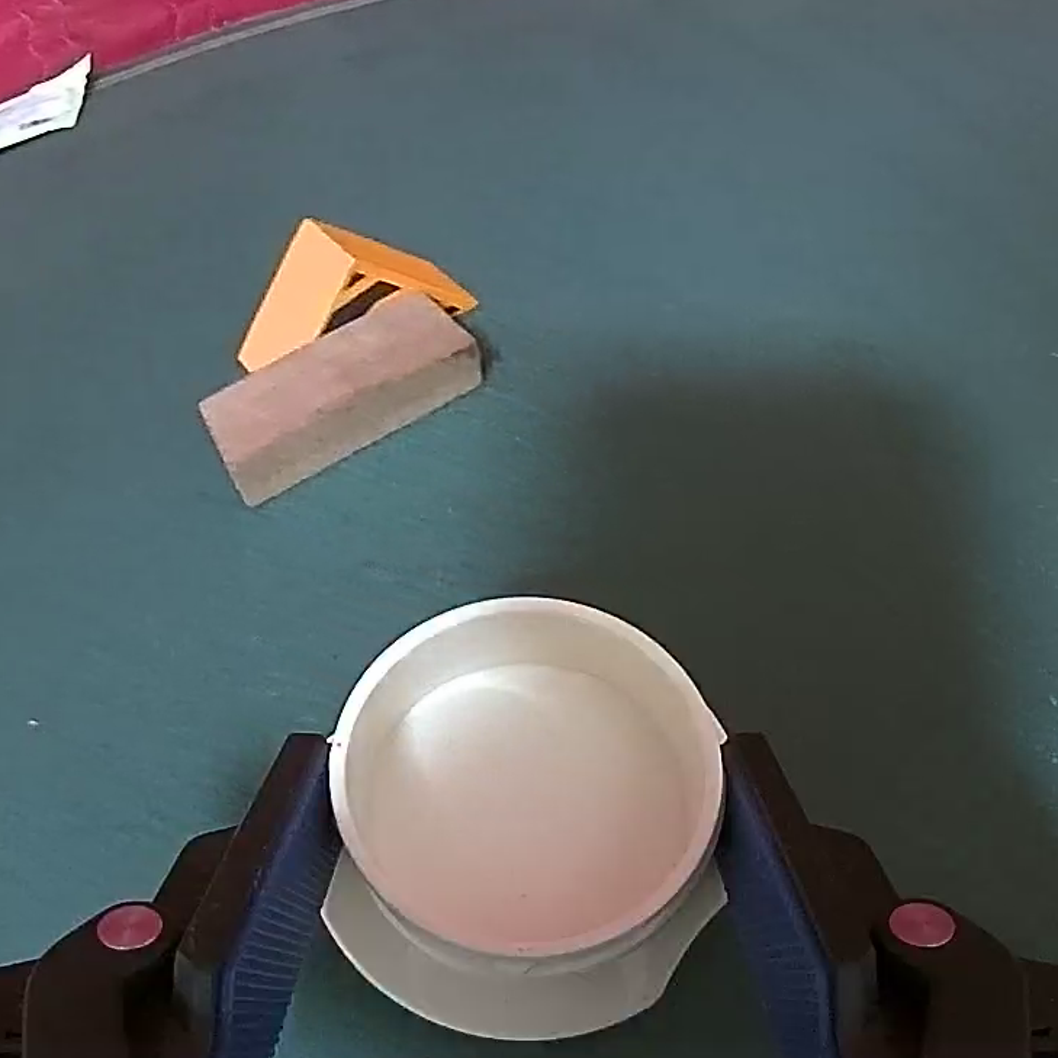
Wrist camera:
**If a hook dragged the orange triangular block @ <343, 285> horizontally until it lined up with the picture's centre, would it move right or left?**
right

**To move the orange triangular block @ <343, 285> farther from the frame's centre, would a right or left pan of the camera help?**
right

